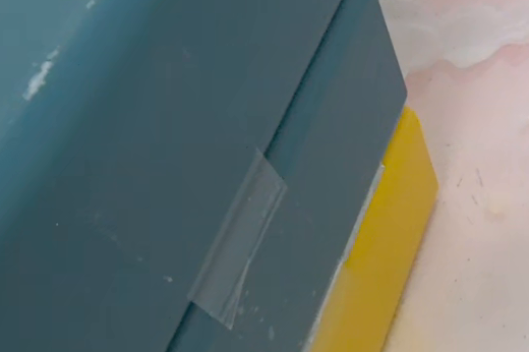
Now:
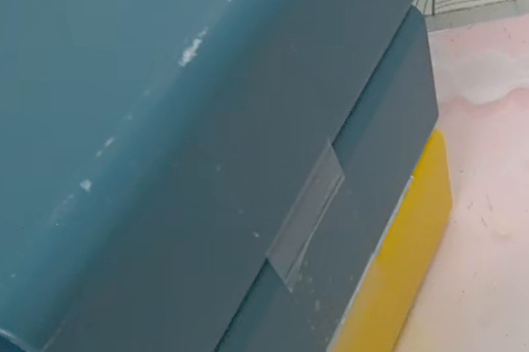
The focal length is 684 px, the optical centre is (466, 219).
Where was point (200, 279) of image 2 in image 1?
[96, 346]
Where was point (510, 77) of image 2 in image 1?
[496, 33]
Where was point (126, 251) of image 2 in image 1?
out of view
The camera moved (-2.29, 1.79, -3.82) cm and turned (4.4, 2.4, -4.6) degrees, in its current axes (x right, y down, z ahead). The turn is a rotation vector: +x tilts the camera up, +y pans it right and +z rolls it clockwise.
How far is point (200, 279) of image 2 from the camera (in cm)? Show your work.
Same point in image 1: (96, 346)
Lens distortion: small, but non-square pixels can throw off triangulation
Depth by eye ≈ 20.0 cm
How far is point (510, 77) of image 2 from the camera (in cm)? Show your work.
Same point in image 1: (496, 33)
Lens distortion: small, but non-square pixels can throw off triangulation
Depth by eye ≈ 49.9 cm
